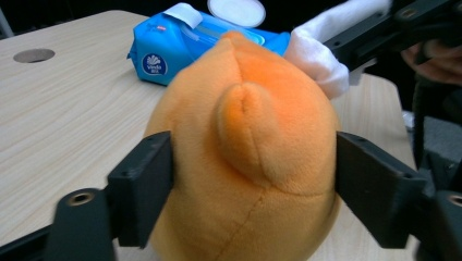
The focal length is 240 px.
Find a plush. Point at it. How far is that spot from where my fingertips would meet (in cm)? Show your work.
Where the fingertips would meet: at (251, 146), depth: about 11.4 cm
Plush: at (245, 112), depth: about 7.4 cm
Ahead = object depth - fingertip depth = 7.4 - 11.4 = -4.0 cm
Right of the fingertips: about -0.5 cm
Down from the fingertips: about -1.3 cm
Straight-line distance = sqrt(ahead^2 + right^2 + down^2) = sqrt((-4.0)^2 + (-0.5)^2 + (-1.3)^2) = 4.2 cm
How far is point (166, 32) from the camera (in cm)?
28.5
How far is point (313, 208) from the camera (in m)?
0.081
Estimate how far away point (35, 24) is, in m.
1.470
